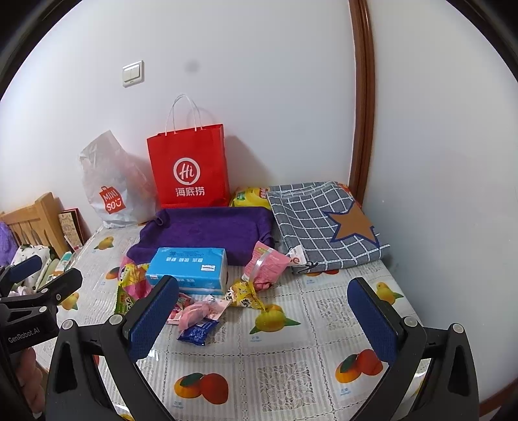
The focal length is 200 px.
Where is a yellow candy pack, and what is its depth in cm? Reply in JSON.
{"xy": [252, 196], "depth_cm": 62.9}
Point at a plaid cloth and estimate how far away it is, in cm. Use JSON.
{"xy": [299, 206], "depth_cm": 59.3}
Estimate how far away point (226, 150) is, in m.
0.634
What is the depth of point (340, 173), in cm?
70.7
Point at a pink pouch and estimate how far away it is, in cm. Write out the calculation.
Pixel: (267, 265)
Edge pixels: (249, 261), (278, 277)
Size in pixels = √((278 - 249)² + (277 - 261)²) = 33 px
Physical size ≈ 6.1 cm
Distance = focal length · physical size / size in pixels = 200 · 6.1 / 33 = 37.0 cm
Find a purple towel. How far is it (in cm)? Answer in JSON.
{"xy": [234, 230], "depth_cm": 54.6}
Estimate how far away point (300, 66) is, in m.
0.500
